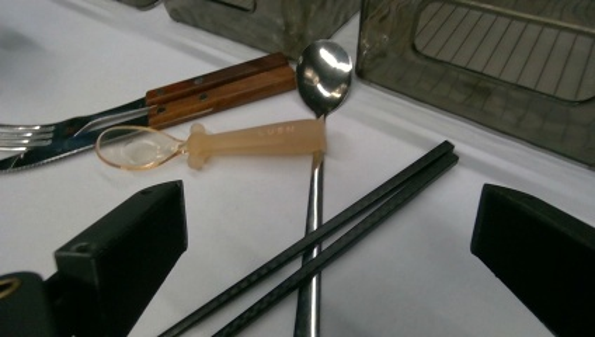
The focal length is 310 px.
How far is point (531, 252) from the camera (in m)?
0.069
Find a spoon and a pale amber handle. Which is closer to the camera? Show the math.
Spoon: pixel (324, 66), depth ~ 18.9 cm
Pale amber handle: pixel (293, 136), depth ~ 16.1 cm
Compare the depths: 16.1 < 18.9
Answer: pale amber handle
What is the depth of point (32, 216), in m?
0.165
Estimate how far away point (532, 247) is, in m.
0.069
